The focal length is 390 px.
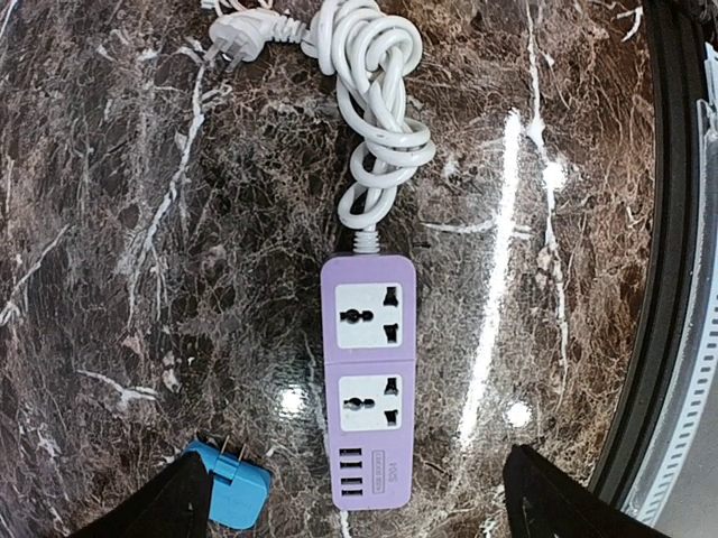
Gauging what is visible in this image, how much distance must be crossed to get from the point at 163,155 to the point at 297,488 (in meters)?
0.24

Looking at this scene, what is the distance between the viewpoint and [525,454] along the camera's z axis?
0.270 feet

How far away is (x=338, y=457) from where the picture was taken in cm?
20.6

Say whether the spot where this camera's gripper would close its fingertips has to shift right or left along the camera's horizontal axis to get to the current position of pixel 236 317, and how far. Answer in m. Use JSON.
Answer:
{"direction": "left", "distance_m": 0.072}

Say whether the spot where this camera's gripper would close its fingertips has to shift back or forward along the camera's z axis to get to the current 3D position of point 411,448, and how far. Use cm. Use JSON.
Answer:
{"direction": "forward", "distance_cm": 11.3}

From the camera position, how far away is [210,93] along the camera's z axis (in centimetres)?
21.6

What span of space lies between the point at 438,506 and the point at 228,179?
26.8 centimetres

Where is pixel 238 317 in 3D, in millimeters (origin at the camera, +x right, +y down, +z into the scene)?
(-68, 29, 229)

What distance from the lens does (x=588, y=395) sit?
0.776ft

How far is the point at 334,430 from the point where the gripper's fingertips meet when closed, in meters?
0.12

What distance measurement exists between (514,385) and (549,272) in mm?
78

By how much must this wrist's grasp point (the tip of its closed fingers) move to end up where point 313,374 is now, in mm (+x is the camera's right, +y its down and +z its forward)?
(-25, 11, 140)

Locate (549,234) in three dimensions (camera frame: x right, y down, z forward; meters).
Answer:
(0.129, -0.023, 0.226)

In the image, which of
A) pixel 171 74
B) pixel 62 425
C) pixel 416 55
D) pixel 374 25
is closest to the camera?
pixel 374 25

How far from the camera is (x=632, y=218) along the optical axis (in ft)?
0.74

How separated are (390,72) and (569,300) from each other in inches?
7.21

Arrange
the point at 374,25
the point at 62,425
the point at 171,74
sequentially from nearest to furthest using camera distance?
the point at 374,25 < the point at 171,74 < the point at 62,425

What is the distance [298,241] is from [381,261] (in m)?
0.06

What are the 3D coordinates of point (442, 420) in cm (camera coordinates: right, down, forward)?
(6.1, 9.9, 23.6)

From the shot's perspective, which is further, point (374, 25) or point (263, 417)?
point (263, 417)

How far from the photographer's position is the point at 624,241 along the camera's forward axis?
227 mm

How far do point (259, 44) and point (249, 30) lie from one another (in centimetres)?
1.2

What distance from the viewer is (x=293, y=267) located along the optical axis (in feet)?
0.74

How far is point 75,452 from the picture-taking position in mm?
238

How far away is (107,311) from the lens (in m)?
0.23

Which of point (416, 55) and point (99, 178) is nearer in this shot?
point (416, 55)
